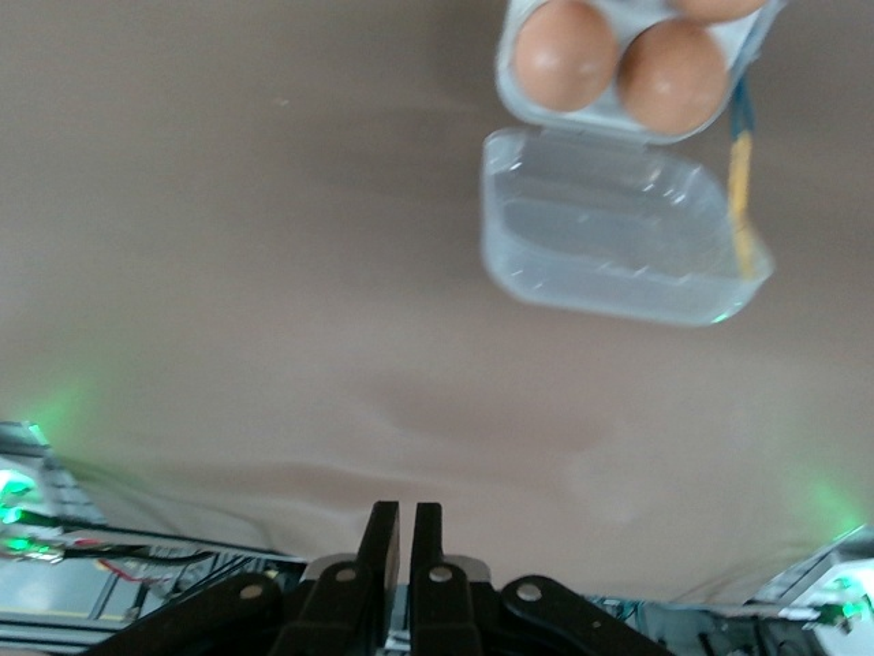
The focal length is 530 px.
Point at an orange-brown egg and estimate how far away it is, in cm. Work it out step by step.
Location: (566, 55)
Edge pixels: (518, 32), (611, 78)
Size in the image = √((611 − 518)² + (78 − 32)²) = 104 px
True size ≈ 4.2 cm
Depth = focal length × true size ÷ size in the image = 530 × 4.2 ÷ 104 = 21.4 cm
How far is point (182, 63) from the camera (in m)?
0.258
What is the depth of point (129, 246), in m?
0.337
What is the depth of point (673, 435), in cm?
45.5
